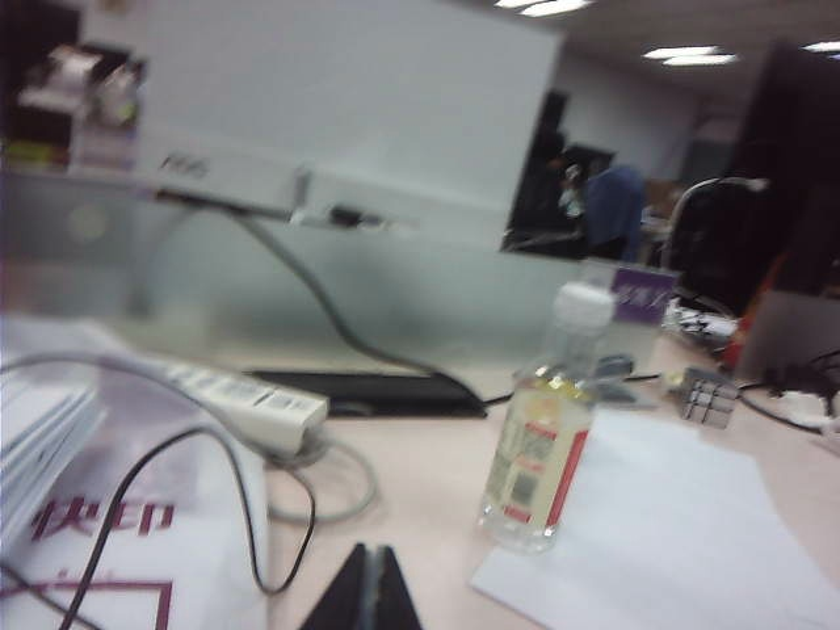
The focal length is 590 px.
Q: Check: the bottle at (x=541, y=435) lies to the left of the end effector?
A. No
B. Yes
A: A.
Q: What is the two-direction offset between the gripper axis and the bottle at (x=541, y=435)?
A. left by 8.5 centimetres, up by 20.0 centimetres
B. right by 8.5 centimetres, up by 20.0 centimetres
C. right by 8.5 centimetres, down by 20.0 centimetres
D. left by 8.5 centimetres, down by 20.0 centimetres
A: C.
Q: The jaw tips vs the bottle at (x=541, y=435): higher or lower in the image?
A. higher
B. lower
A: B.
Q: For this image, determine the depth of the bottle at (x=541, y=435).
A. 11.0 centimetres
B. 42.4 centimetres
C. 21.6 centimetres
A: B.
